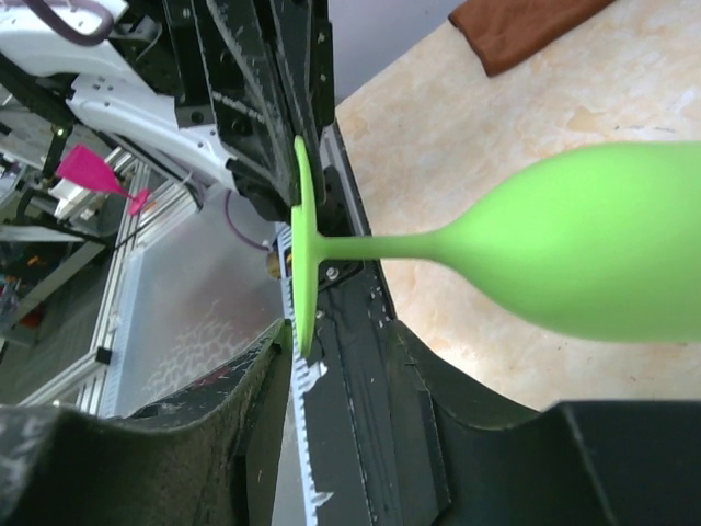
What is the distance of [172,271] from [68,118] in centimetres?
33.5

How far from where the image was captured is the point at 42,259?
306.4 cm

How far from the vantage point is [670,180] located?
0.455 ft

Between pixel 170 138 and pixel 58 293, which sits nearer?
pixel 170 138

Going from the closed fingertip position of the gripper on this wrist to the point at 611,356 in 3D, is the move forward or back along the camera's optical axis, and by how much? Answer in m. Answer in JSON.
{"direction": "forward", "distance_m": 0.150}

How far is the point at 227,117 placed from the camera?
19.9 cm

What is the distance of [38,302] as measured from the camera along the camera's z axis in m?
3.176

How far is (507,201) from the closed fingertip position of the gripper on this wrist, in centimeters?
7.7

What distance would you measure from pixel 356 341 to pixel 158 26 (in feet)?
1.024

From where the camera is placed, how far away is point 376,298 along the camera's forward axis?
451 millimetres

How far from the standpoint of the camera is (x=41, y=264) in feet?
10.105

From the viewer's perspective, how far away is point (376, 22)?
67.5 cm

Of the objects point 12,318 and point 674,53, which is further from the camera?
point 12,318

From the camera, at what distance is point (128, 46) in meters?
0.309

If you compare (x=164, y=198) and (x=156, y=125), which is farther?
(x=164, y=198)

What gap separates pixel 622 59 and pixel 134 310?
0.794 metres

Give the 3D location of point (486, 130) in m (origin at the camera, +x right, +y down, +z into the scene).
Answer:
(0.151, -0.150, 0.474)

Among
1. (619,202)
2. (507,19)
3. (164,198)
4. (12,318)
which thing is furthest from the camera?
(12,318)

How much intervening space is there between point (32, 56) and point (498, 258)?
465mm

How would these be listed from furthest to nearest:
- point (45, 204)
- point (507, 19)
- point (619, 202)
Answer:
point (45, 204)
point (507, 19)
point (619, 202)

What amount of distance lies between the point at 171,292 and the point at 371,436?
1.566ft

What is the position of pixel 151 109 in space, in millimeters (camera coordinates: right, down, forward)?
(-206, -163, 441)

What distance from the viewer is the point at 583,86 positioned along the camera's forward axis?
425 mm

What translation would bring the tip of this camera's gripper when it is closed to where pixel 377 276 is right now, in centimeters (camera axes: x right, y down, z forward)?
(3.3, -0.9, 31.7)

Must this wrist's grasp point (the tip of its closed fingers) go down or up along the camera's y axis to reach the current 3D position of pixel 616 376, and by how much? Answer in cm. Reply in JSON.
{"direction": "down", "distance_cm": 5.5}

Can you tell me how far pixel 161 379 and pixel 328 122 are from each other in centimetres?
51.7

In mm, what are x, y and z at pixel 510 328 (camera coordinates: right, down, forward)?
(132, 51, 352)
